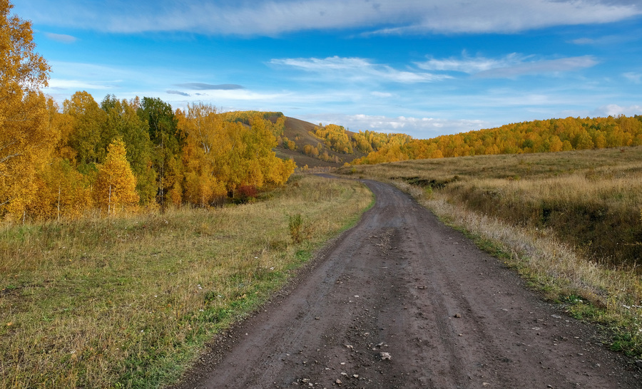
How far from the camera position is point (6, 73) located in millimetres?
13461

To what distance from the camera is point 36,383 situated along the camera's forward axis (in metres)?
4.02

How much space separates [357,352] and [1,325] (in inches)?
260

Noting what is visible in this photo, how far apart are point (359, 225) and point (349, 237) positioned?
3.70m

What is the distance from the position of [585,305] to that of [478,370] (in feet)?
12.3

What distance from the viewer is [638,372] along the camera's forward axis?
4.30 m

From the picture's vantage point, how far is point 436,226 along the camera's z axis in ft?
56.0

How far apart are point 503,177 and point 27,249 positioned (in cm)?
4787

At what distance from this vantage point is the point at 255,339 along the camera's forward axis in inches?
216

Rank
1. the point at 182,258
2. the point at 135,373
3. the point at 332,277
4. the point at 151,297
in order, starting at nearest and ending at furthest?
the point at 135,373 < the point at 151,297 < the point at 332,277 < the point at 182,258

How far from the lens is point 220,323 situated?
592cm

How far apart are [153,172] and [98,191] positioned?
19.0ft

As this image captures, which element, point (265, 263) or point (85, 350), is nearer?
point (85, 350)

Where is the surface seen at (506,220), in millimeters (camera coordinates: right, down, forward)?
(11435, 1602, 18859)

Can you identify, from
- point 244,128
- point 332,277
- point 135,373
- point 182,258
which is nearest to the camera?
point 135,373

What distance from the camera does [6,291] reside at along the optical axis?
745cm

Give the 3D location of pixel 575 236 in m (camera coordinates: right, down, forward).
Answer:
(11.95, 1.96, 14.40)

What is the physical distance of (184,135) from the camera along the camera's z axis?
1522 inches

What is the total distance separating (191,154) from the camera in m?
38.2

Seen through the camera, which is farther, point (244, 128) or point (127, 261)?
point (244, 128)

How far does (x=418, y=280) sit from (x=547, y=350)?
12.1 ft

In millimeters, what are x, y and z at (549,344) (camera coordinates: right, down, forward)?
(3817, 2507, 5117)

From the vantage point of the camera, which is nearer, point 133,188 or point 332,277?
point 332,277
